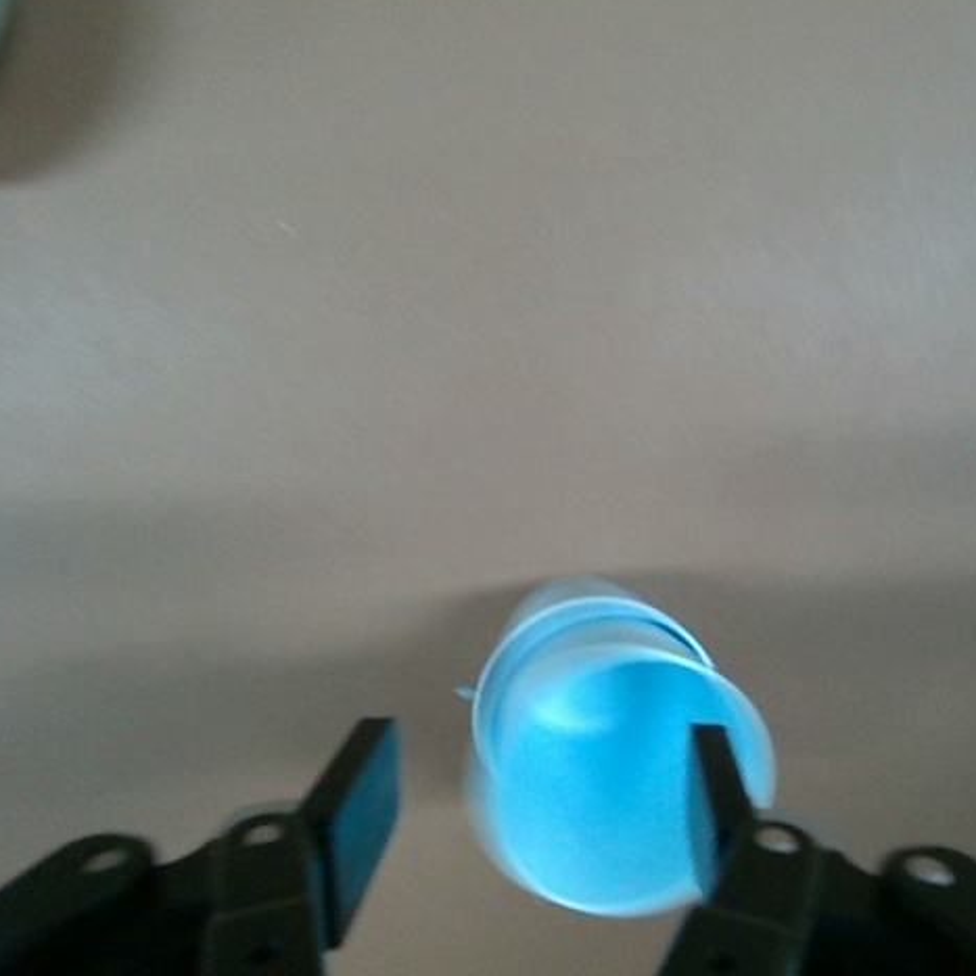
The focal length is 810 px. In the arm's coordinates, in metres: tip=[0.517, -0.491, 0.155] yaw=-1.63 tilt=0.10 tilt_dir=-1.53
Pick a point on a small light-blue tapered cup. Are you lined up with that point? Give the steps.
Small light-blue tapered cup: pixel (588, 814)
Where the gripper would land: (531, 657)
Gap right in the image: about 0.016 m
Gap up in the image: about -0.045 m
Image right, in the arm's axes = (cos(yaw), sin(yaw)) = (cos(-1.63), sin(-1.63)) = (-0.059, -0.998)
Image up, in the arm's axes = (-sin(yaw), cos(yaw)) = (0.998, -0.059)
Move = gap right * image right + gap up * image up = 0.016 * (-0.059, -0.998) + (-0.045) * (0.998, -0.059) = (-0.046, -0.013) m
Target = tip + move = (0.517, -0.491) + (-0.046, -0.013) = (0.471, -0.504) m
Length of the move = sqrt((-0.046)^2 + (-0.013)^2) = 0.048 m
Lined up (within 0.02 m)? 0.048 >= 0.02, so no
